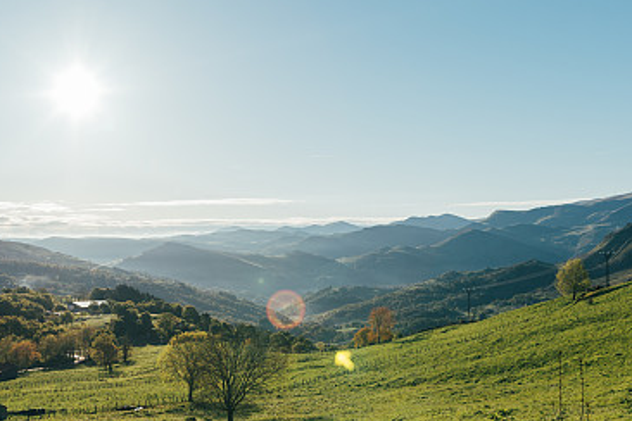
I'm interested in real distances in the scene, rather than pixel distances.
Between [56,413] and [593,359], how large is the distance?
49.6m

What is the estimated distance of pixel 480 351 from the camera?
62.0 m

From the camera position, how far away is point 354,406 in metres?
50.8

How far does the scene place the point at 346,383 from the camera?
207ft

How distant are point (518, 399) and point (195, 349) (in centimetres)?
3031

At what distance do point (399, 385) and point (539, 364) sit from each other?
1129 cm

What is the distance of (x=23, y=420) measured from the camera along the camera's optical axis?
186 feet

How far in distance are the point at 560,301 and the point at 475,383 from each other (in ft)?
118

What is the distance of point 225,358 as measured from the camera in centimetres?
5740

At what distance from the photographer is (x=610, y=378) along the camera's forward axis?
4345 cm

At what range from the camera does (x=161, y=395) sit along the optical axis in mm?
68434

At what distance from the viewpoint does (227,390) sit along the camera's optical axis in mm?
55198

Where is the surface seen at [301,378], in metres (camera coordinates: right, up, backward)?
(-2.18, -19.47, -71.22)

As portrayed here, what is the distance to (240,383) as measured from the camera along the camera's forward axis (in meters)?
57.4

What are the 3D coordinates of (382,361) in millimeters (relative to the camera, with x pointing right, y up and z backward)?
(6685, -16933, -70434)

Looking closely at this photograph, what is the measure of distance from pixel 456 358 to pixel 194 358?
2505 cm

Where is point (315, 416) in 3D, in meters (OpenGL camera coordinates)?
(-0.42, -16.22, -48.59)
